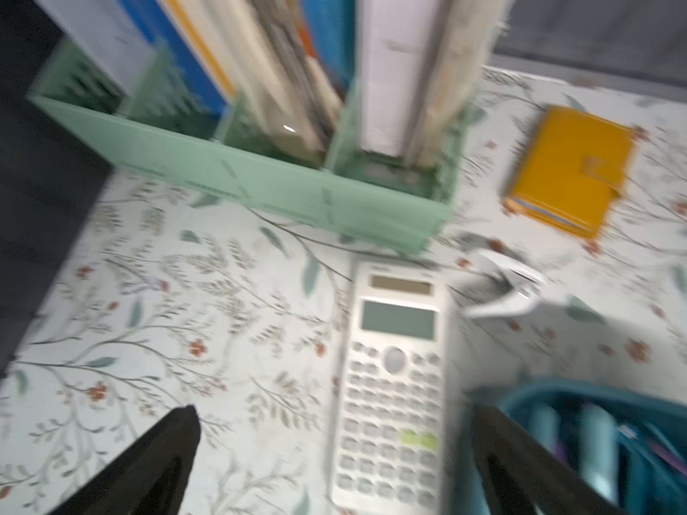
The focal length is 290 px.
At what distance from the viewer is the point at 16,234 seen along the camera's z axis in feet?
0.86

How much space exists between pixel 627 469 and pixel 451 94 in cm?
25.6

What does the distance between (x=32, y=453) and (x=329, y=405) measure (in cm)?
25.1

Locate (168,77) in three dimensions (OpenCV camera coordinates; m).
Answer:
(-0.147, -0.141, 0.234)

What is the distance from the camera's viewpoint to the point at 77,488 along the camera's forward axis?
21.9 cm

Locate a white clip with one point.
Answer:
(527,296)

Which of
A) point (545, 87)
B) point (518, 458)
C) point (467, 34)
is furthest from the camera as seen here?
point (545, 87)

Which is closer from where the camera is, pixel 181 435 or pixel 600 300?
pixel 181 435

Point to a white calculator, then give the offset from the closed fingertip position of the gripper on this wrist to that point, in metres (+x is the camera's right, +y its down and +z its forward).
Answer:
(393, 392), offset (0.041, 0.043, 0.122)

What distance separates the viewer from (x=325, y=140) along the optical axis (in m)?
0.23

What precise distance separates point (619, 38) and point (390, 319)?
34.5cm

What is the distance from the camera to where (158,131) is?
19.7cm

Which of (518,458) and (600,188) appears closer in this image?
(518,458)

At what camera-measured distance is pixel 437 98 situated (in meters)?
0.19

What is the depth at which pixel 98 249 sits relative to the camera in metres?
0.27

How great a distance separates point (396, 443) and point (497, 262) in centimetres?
14.9

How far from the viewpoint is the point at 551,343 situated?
0.783 ft

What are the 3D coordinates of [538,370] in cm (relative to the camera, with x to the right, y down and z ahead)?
(15.2, 8.2, 23.4)

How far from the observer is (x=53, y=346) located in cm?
24.7
